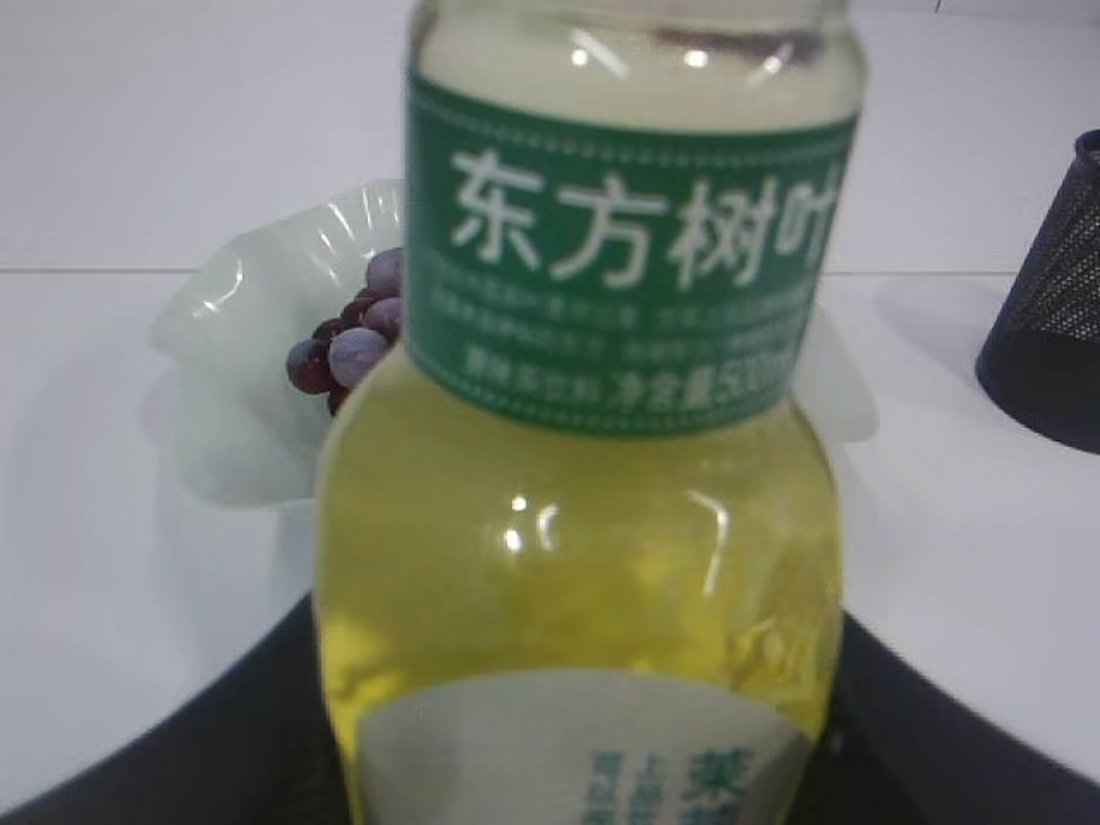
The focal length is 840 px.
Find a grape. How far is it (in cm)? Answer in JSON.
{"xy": [356, 351], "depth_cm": 24.4}
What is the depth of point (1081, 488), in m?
0.319
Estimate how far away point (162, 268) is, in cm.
38.0
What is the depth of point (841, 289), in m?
0.423
